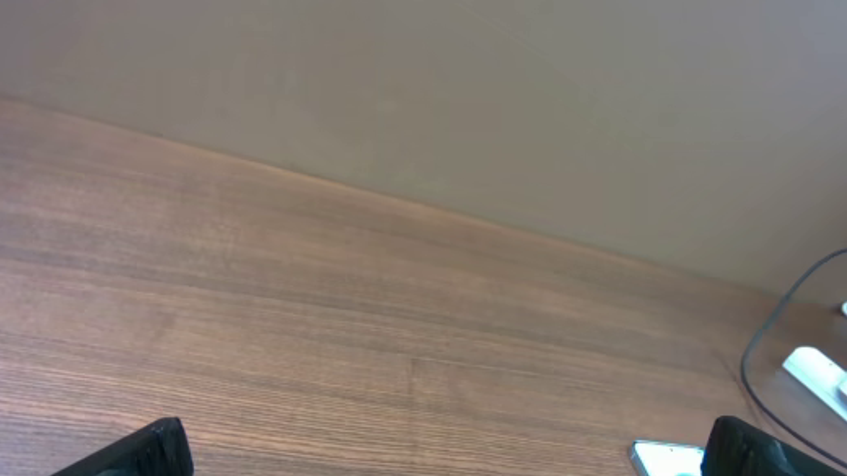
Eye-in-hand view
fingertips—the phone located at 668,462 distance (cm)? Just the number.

33.7

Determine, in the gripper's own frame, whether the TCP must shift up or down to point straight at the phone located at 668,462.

down

